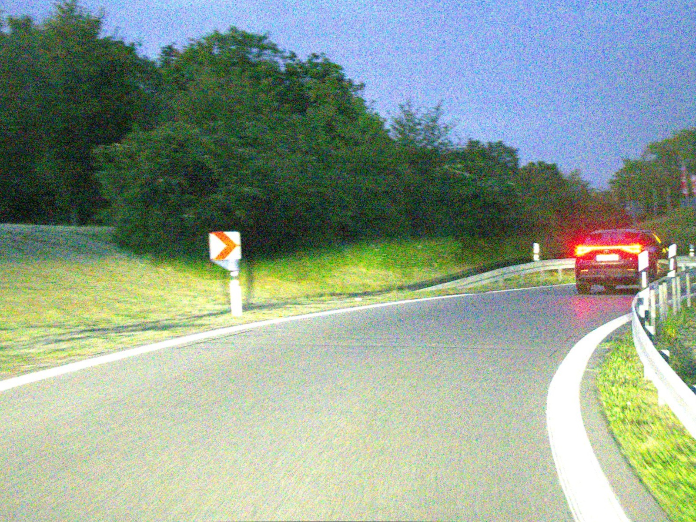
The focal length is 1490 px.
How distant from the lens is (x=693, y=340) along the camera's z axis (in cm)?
2185

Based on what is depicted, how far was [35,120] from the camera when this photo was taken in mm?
39746

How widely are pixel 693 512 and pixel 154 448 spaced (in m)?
4.06

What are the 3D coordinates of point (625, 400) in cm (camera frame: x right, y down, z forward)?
(269, 134, 1451)

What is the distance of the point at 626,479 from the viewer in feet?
32.4

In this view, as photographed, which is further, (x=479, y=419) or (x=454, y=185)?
(x=454, y=185)

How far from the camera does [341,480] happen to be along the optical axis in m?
9.59

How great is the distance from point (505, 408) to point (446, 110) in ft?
170

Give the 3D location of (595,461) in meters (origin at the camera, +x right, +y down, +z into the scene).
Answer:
(1.77, 1.42, 10.69)

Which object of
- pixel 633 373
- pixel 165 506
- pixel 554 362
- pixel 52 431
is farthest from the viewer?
pixel 554 362

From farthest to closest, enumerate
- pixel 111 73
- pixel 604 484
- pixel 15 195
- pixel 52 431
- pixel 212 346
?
pixel 15 195, pixel 111 73, pixel 212 346, pixel 52 431, pixel 604 484

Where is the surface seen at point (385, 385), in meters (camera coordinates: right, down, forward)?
(0.40, 1.31, 15.84)

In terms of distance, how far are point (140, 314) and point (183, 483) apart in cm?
1981

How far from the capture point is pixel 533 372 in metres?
17.6

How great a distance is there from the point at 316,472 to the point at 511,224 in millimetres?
46127

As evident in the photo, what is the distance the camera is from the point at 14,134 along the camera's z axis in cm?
3915

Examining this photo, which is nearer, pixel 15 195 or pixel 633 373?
pixel 633 373

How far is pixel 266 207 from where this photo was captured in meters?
37.6

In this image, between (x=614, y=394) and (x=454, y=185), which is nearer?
(x=614, y=394)

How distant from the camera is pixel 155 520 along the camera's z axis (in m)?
8.12

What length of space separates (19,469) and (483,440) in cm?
368

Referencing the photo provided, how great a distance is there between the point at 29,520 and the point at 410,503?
2.22 meters

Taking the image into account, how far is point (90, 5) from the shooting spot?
4682 cm
